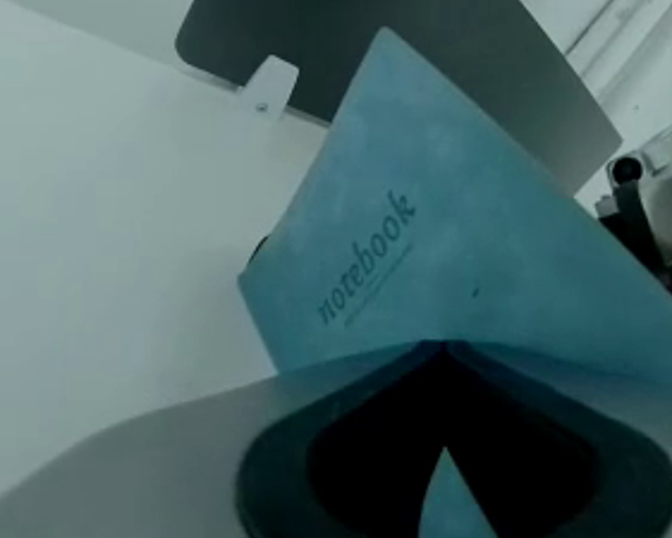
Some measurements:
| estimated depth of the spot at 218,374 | 17.7 cm |
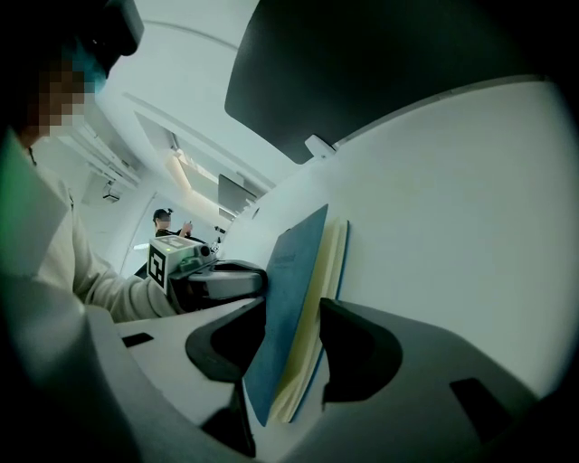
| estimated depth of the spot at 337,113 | 18.3 cm |
